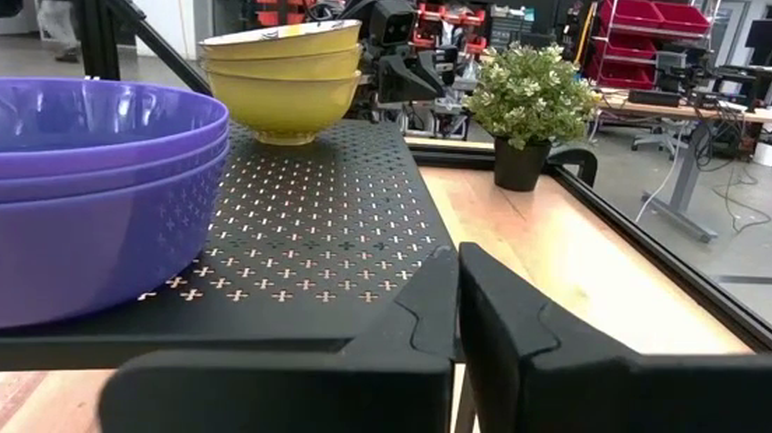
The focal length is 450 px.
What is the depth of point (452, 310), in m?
0.070
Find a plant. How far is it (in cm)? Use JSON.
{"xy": [532, 104], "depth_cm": 59.8}
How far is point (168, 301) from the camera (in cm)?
15.6
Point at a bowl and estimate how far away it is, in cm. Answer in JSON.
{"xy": [62, 257], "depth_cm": 12.4}
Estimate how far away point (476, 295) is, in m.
0.080
